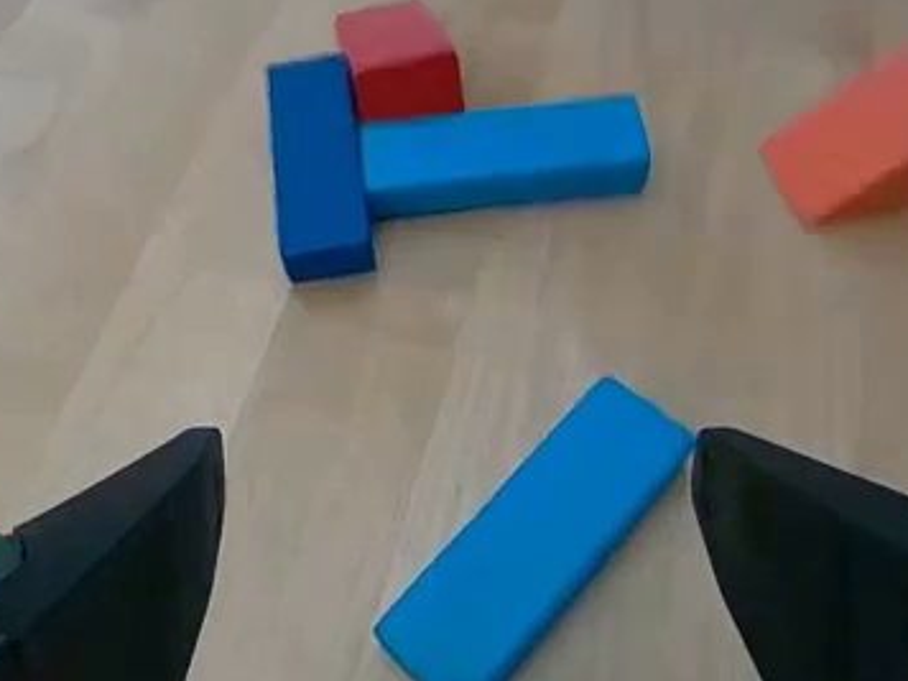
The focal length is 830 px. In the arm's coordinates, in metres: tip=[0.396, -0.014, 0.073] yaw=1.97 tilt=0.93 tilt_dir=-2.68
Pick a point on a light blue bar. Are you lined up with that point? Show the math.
Light blue bar: pixel (534, 547)
Where the gripper would land if lowered straight down: (452, 609)
Error right in the picture ≈ 0.017 m
Error up in the picture ≈ 0.011 m
Picture right, in the arm's axes = (cos(yaw), sin(yaw)) = (cos(1.97), sin(1.97)) = (-0.389, 0.921)
Picture up, in the arm's axes = (-sin(yaw), cos(yaw)) = (-0.921, -0.389)
Move = error right × picture right + error up × picture up = 0.017 × (-0.389, 0.921) + 0.011 × (-0.921, -0.389) = (-0.017, 0.011) m
Target = tip + move = (0.396, -0.014) + (-0.017, 0.011) = (0.379, -0.003) m
Distance to move = √((-0.017)² + 0.011²) = 0.02025 m
Lined up (within 0.02 m)? 0.02025 ≥ 0.02, so no
